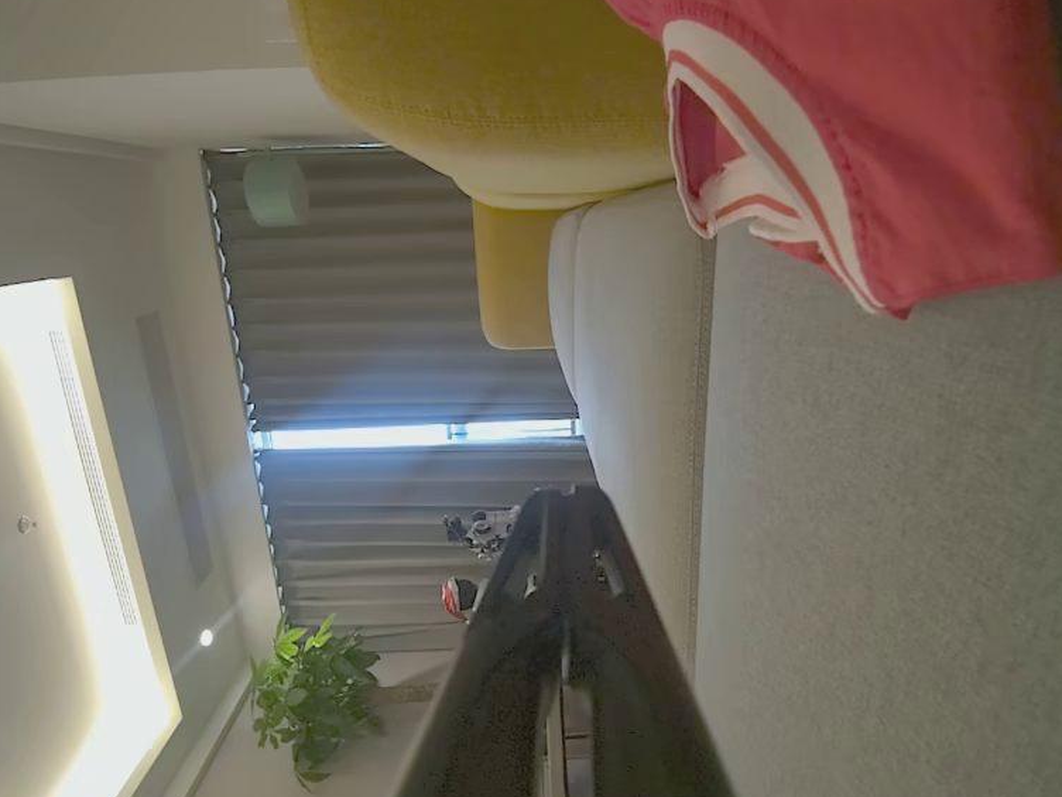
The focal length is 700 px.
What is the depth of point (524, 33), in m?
0.50
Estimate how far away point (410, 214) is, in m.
3.69
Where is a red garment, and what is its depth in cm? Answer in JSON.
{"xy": [838, 4], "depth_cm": 14.6}
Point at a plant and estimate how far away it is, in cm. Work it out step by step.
Pixel: (311, 683)
Opposite edges: (257, 735), (365, 650)
Apparent size = √((365 - 257)² + (735 - 650)²) = 137 px
Real size ≈ 71.9 cm
Distance = focal length × real size / apparent size = 700 × 71.9 / 137 = 367.4 cm
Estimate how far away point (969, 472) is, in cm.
17.8
